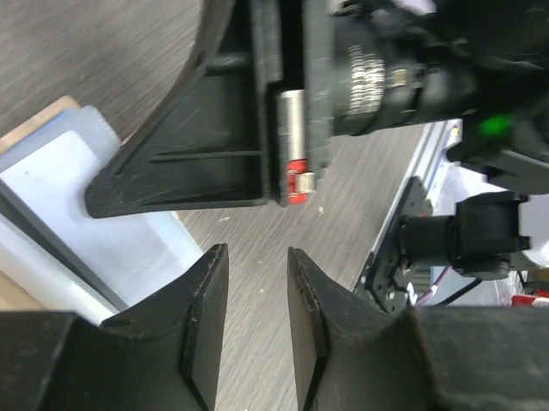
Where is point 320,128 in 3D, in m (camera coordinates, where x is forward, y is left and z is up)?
(0.154, -0.019, 0.032)

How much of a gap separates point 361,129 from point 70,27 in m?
0.185

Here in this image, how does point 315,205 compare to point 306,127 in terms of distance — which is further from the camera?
point 315,205

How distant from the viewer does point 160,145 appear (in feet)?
0.519

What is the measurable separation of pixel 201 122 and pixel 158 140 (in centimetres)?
2.0

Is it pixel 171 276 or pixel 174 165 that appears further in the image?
pixel 171 276

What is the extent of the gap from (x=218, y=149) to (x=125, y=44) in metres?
0.138

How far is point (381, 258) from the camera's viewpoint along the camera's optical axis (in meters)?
0.438

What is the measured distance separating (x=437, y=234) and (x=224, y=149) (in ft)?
1.149

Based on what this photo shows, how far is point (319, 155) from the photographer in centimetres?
15.8

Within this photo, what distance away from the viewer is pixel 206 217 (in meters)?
0.278

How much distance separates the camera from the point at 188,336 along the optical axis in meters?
0.069

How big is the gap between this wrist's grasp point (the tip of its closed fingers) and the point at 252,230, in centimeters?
16.2

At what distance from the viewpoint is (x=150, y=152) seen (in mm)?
158

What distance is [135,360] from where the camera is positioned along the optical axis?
1.86 inches

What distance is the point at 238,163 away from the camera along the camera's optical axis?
0.561 ft

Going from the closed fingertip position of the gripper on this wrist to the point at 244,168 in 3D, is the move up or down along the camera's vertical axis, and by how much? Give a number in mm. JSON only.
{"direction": "up", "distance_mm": 36}

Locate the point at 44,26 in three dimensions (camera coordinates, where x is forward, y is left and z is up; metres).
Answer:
(0.209, 0.134, 0.105)

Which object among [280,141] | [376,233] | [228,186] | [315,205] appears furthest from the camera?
[376,233]

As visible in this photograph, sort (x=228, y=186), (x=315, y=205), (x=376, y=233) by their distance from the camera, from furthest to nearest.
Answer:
(x=376, y=233), (x=315, y=205), (x=228, y=186)

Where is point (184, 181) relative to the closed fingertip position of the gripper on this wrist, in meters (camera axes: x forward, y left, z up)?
(0.017, 0.033, 0.030)

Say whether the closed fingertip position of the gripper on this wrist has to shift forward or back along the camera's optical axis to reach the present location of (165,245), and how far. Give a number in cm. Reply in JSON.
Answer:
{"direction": "forward", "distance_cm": 3.0}

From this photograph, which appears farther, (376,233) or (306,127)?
(376,233)

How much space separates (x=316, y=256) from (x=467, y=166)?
0.182m

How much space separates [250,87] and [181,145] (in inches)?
1.52

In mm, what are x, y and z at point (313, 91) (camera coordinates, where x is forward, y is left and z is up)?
(147, -15, 45)

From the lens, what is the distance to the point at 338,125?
174mm
